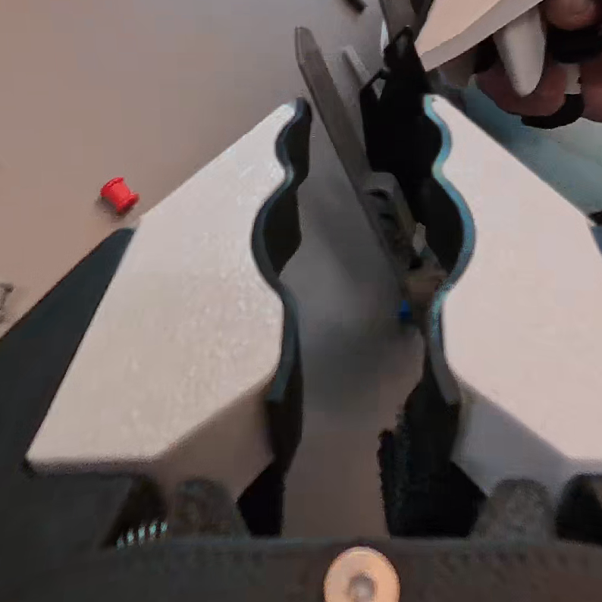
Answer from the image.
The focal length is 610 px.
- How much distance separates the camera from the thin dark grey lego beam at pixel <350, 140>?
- 0.156m
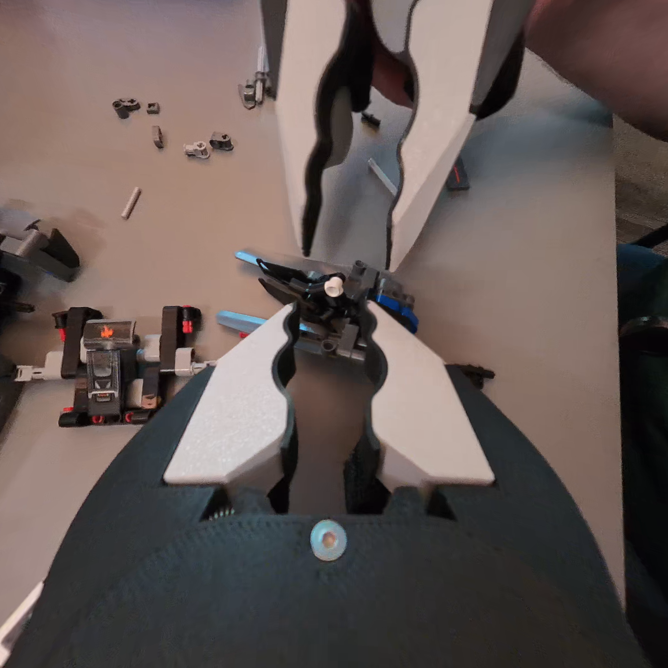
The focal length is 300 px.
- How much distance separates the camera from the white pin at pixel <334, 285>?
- 0.153m
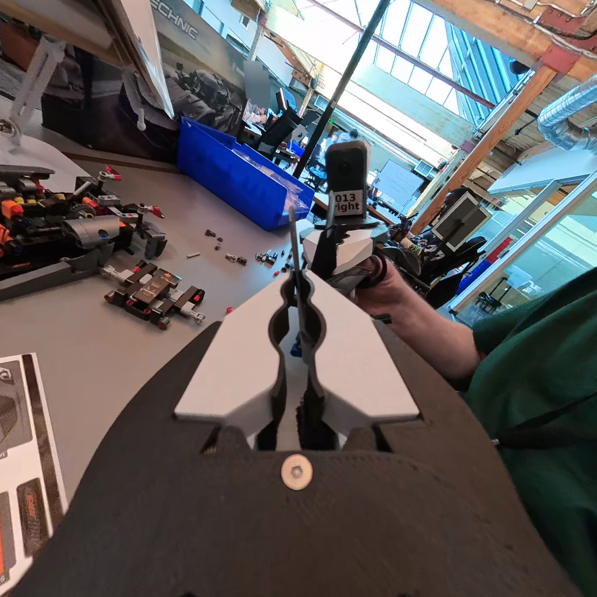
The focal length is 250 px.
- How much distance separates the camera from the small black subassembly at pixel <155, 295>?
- 0.230m
